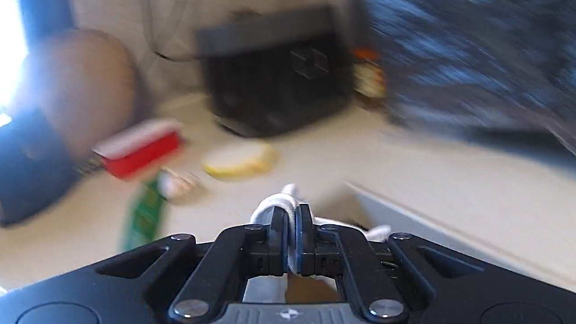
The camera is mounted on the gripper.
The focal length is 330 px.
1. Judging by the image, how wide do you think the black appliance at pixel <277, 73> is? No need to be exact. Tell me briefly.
Maybe 197 mm.
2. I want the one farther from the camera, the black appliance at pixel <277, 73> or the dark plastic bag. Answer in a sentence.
The black appliance lies farther out.
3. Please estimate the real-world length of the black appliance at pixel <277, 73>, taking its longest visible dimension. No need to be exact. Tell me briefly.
Looks like 276 mm.
